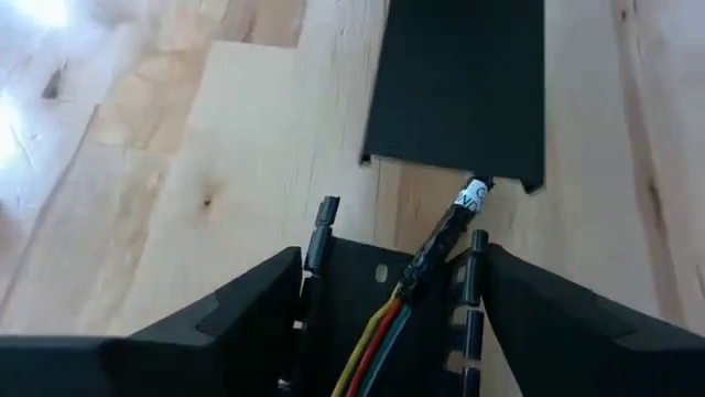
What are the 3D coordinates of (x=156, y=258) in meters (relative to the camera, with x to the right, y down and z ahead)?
(-0.084, 0.024, 0.149)

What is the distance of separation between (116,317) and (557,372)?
15.3 centimetres

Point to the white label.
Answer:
(472, 199)

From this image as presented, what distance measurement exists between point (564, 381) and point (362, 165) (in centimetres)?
11.8

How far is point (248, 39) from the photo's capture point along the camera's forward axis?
192 millimetres

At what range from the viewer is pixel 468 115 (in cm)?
10.8

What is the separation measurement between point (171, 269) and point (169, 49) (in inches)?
4.69

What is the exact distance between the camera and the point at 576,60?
198 millimetres

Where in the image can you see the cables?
(379, 330)

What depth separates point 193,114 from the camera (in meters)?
0.175

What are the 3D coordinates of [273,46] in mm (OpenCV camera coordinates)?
(-44, -83, 191)

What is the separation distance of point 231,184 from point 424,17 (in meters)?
0.105

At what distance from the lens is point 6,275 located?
0.145 m

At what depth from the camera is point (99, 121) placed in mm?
172

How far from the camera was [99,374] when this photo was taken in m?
0.036

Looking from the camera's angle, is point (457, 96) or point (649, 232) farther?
point (649, 232)

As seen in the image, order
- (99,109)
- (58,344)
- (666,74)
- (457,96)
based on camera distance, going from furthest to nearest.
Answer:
(666,74)
(99,109)
(457,96)
(58,344)

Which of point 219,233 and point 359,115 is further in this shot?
point 359,115

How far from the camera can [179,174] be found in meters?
0.163
